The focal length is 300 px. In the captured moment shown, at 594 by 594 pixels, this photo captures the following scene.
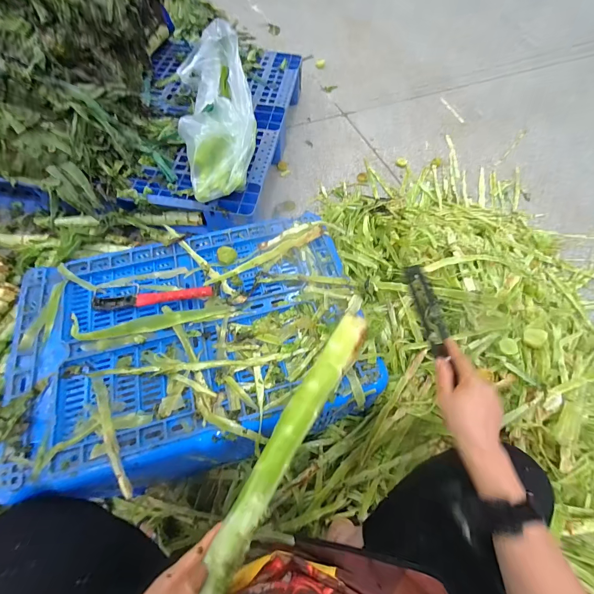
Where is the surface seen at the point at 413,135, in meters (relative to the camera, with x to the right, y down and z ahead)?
(0.519, -0.721, 1.346)

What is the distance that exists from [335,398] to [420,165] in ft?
3.816

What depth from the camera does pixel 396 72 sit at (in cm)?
160.2

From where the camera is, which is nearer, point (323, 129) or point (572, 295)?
point (572, 295)

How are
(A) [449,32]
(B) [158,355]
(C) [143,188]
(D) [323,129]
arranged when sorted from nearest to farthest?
(B) [158,355], (C) [143,188], (D) [323,129], (A) [449,32]

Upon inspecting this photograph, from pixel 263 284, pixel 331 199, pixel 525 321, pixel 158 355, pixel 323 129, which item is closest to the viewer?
pixel 158 355

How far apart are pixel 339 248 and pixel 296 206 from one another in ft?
1.131

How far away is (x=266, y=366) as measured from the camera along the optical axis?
1.608ft

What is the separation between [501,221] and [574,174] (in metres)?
0.479

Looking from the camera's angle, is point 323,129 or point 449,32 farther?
point 449,32

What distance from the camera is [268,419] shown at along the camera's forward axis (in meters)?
0.456

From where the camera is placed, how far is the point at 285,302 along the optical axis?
0.544m

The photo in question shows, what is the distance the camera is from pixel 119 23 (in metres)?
1.049

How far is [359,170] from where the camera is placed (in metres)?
1.234

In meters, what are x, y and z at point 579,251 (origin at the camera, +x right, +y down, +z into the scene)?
(1.016, -0.163, 1.083)

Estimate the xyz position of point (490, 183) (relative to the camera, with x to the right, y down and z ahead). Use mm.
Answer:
(787, -463, 1223)

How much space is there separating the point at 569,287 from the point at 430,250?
64.2 cm

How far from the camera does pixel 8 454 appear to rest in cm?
42.4

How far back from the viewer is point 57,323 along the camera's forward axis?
51.5 centimetres

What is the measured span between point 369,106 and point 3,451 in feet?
5.651

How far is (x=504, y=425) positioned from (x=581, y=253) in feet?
2.919

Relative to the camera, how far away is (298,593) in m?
0.332

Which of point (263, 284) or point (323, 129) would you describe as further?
point (323, 129)
